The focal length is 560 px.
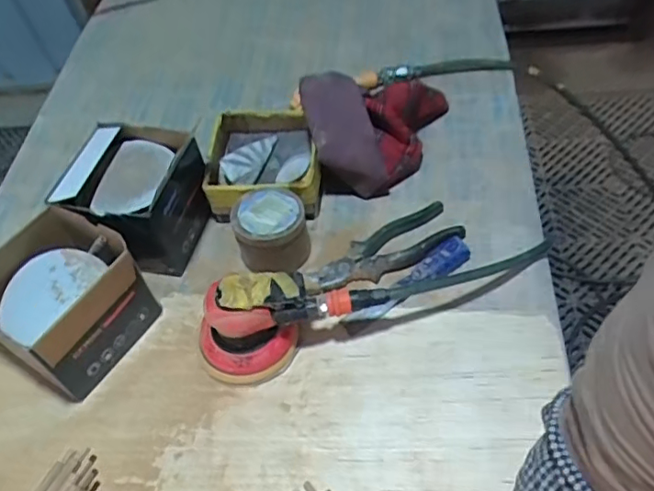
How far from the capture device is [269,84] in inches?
34.23

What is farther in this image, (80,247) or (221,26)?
(221,26)

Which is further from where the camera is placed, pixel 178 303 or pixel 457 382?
pixel 178 303

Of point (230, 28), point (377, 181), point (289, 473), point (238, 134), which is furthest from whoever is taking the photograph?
point (230, 28)

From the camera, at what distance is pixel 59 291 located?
1.897 ft

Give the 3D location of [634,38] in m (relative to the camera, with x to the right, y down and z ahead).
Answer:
(0.833, -0.562, 1.526)

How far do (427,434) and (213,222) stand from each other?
0.370 metres

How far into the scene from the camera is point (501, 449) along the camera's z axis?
50.3 centimetres

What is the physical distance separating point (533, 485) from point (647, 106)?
1.462m

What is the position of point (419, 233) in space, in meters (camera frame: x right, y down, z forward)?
(0.107, -0.014, 0.649)

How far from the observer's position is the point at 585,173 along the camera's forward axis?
4.754 ft

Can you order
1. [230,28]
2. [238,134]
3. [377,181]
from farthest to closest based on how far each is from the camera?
[230,28] > [238,134] > [377,181]

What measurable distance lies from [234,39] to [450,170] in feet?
1.411

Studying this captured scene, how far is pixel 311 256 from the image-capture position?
0.678 metres

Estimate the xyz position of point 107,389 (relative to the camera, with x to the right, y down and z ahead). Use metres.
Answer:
(-0.230, 0.150, 0.588)

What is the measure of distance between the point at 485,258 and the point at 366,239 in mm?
138

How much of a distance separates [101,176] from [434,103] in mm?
433

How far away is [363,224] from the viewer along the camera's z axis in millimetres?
678

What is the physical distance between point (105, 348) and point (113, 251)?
0.342 ft

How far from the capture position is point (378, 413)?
0.541 metres

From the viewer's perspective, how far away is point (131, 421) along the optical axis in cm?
56.7

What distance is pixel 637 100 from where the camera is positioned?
148.6cm

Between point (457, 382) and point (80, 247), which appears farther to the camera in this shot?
point (80, 247)
